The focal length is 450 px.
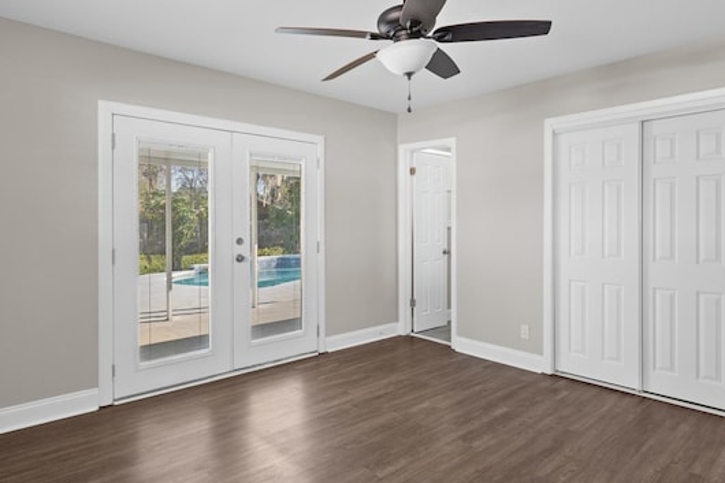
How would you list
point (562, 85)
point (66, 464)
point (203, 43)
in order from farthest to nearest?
point (562, 85) → point (203, 43) → point (66, 464)

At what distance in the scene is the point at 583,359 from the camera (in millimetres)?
3900

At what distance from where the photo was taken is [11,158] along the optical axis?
280 cm

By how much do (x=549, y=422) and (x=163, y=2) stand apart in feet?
11.7

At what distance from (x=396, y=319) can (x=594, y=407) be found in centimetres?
239

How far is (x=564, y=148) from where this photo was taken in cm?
395

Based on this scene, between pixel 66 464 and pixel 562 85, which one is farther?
pixel 562 85

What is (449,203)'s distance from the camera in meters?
5.76

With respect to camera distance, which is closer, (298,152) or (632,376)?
(632,376)

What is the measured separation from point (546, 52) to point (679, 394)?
8.86 feet

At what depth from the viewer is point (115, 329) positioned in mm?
3272

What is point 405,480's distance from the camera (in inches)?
93.0

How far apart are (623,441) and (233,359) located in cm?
291

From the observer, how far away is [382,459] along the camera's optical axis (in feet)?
8.43

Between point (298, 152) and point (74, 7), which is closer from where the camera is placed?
point (74, 7)

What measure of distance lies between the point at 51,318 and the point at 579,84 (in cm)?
436

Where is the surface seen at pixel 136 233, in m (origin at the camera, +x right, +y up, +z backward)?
(-1.69, 0.06, -3.34)

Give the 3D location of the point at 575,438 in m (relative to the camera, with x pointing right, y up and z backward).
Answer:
(1.29, -1.20, -2.85)

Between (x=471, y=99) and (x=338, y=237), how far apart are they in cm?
194

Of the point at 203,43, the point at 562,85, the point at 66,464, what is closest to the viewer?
the point at 66,464

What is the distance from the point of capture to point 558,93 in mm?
3916

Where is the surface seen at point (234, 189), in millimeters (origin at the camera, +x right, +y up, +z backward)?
(-1107, 451, -3874)

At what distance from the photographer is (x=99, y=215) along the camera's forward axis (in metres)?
3.16
